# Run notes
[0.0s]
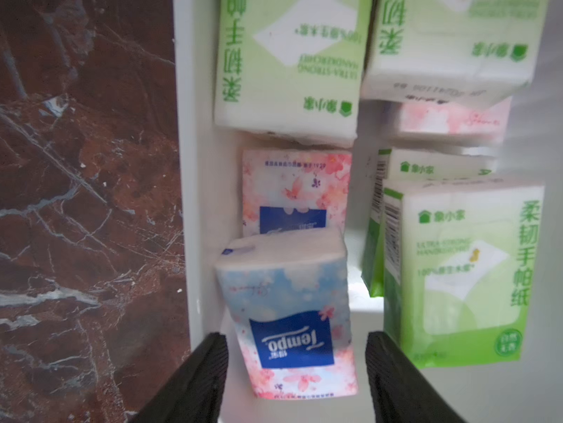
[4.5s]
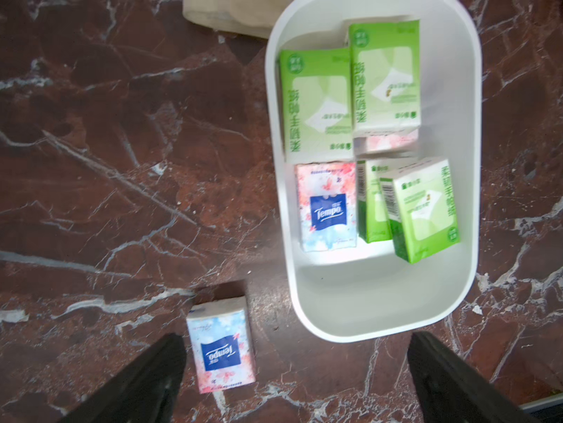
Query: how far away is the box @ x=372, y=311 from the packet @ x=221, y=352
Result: Around 0.144 meters.
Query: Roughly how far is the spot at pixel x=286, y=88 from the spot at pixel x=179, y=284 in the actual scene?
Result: Around 0.194 meters.
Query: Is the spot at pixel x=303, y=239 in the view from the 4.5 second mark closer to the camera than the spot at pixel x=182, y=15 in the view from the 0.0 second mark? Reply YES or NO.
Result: NO.
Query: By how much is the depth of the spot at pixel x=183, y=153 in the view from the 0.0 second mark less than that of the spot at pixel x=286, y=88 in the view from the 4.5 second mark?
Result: 0.085 meters.
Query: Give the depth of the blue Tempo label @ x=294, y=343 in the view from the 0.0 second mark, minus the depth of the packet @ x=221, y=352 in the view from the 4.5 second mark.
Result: -0.122 meters.
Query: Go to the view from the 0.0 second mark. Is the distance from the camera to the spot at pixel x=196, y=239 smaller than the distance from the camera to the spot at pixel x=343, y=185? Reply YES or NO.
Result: YES.
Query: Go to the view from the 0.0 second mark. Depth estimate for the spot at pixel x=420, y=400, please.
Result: Around 0.058 meters.
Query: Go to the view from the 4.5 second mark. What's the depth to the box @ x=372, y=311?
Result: Around 0.219 meters.
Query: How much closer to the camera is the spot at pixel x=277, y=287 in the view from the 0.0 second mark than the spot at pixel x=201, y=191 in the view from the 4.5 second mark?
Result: 0.137 meters.
